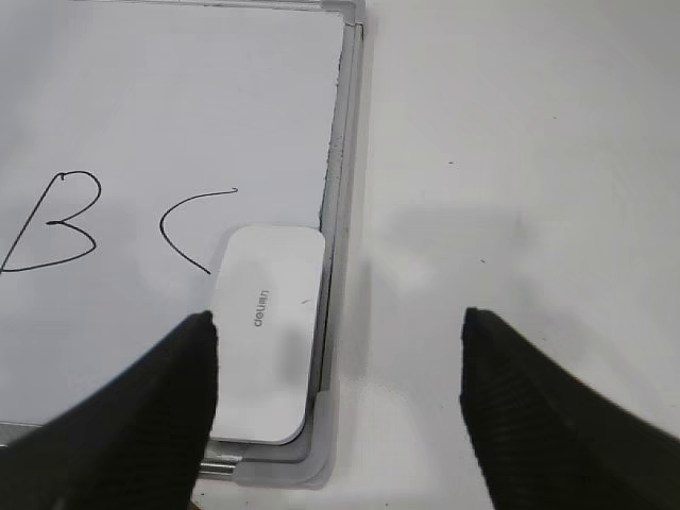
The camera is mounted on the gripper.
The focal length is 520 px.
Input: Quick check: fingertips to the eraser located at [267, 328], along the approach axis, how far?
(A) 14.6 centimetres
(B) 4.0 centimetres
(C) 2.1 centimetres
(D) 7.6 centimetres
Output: A
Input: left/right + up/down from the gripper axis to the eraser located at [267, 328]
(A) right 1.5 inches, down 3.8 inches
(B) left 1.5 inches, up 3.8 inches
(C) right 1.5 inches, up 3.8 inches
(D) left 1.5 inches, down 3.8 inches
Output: D
